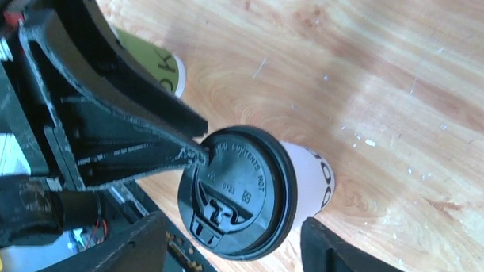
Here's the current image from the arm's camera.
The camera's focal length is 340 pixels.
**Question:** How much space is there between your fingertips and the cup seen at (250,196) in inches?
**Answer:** 2.5in

